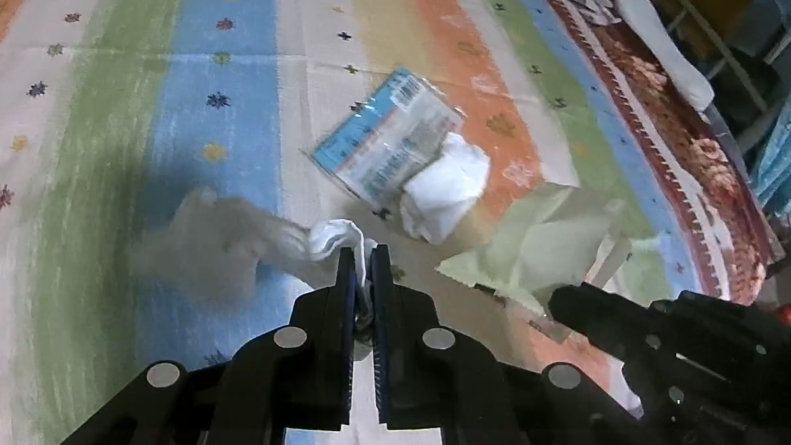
For a 13cm opening, is the crumpled white tissue at (445, 196) narrow enough? Write 1 for yes and 0 for no. 1
Range to the crumpled white tissue at (445, 196), in cm? Roughly 37.6cm.
Give the depth of the woven mat at (106, 97) relative to the camera. (in cm) Roughly 32.3cm.
